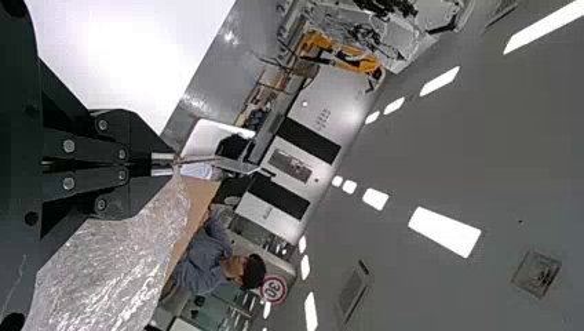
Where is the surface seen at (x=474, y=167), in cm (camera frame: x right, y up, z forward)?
(186.5, -3.2, 303.3)

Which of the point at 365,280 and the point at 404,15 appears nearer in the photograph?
the point at 404,15

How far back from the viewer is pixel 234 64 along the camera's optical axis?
130.04 inches

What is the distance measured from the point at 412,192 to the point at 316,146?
22.042 ft

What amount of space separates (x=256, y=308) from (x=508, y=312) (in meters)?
10.083

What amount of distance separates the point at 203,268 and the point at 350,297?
2.904 metres

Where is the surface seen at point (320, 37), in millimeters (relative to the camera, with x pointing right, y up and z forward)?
(571, 2597, 6101)

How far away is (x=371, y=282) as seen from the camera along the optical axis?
3.844 metres

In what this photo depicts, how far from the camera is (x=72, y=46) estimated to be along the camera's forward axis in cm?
31.5

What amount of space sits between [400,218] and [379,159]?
8.765 ft

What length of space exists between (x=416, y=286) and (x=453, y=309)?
1.975 ft

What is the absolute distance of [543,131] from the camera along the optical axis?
2396 mm

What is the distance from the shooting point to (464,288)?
7.566 ft

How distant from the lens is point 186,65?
517 millimetres

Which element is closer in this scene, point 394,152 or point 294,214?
point 394,152

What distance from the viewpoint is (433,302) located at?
2556 mm

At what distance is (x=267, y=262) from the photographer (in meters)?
7.948

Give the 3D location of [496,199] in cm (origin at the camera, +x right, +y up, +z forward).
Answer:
(172.0, -29.4, 249.0)

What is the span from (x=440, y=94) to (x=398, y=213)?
2312 millimetres

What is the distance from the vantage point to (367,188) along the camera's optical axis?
623.8 cm

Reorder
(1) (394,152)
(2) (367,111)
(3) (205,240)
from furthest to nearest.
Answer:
(2) (367,111) > (1) (394,152) > (3) (205,240)

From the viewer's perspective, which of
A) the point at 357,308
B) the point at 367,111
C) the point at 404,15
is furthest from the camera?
the point at 367,111

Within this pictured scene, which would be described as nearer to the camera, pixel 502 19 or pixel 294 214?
pixel 502 19
